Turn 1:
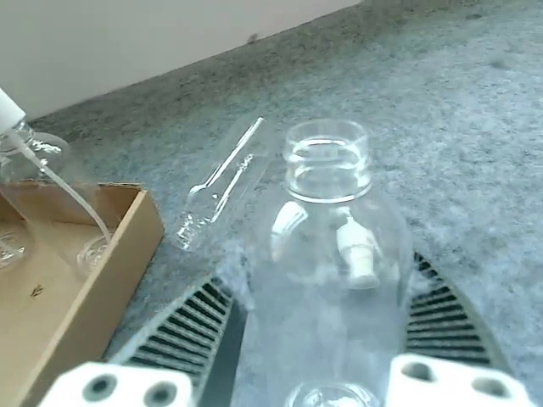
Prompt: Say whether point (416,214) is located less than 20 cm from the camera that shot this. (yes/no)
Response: No

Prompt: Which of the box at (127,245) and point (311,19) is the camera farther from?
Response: Point (311,19)

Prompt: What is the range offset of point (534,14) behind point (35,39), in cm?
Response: Around 6 cm

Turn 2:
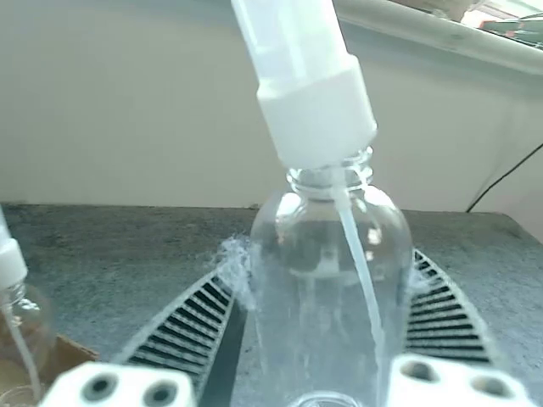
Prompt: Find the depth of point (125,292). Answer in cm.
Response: Around 34 cm

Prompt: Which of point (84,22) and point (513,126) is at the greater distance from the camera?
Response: Point (513,126)

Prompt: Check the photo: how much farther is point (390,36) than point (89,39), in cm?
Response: Around 8 cm

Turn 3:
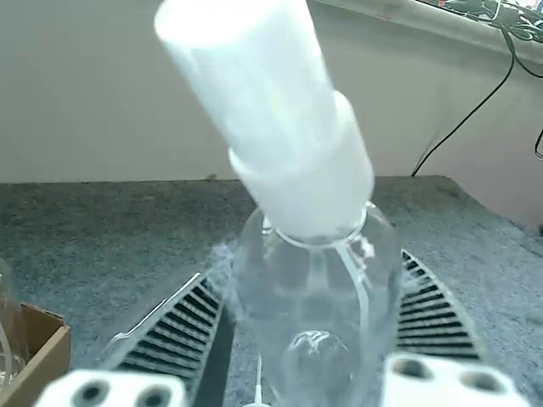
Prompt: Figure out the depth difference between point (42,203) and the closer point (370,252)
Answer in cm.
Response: Around 30 cm

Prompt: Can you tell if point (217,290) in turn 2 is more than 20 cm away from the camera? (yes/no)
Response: No

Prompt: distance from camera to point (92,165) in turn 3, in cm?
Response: Around 43 cm

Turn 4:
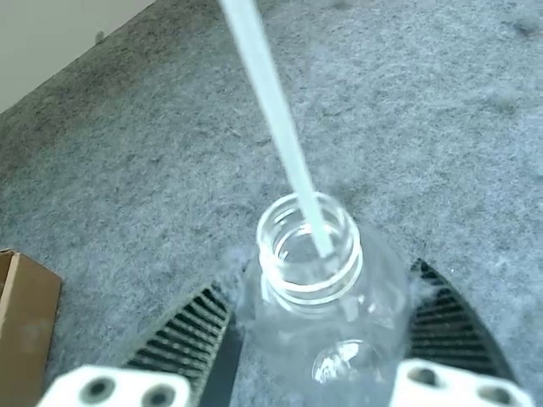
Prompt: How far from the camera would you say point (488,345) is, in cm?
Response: Around 8 cm

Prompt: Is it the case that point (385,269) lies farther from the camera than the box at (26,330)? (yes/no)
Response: No

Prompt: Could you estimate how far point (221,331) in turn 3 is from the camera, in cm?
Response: Around 10 cm

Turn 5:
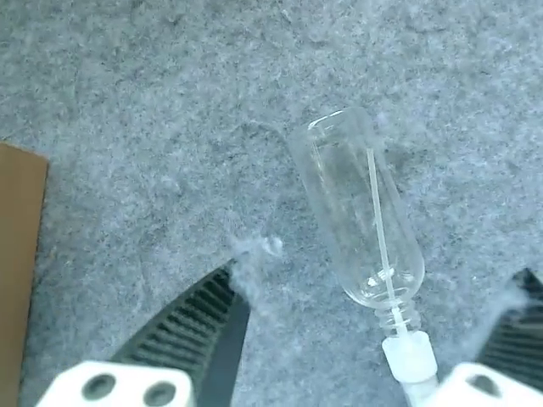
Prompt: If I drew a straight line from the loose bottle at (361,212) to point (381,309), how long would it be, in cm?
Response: Around 5 cm

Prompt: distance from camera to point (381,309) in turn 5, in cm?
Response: Around 21 cm

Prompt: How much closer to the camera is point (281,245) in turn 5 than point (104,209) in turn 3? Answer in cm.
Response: 20 cm

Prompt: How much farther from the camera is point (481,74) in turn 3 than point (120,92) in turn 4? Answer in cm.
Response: 24 cm

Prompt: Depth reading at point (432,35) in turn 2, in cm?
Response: Around 42 cm

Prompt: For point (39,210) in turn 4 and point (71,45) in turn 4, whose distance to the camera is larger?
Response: Point (71,45) in turn 4

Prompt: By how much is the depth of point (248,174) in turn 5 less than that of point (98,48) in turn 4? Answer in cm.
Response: 20 cm

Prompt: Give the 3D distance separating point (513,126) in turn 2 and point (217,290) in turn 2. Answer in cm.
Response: Around 62 cm

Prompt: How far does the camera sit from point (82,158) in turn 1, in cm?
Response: Around 35 cm

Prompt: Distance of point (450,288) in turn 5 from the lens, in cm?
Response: Around 21 cm

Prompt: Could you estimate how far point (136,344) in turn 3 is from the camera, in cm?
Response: Around 9 cm

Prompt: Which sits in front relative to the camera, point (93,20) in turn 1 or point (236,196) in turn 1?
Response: Point (236,196) in turn 1

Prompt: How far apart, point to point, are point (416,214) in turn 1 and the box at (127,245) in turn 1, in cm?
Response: Around 18 cm

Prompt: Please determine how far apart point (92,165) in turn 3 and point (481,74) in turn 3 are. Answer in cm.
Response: Around 59 cm

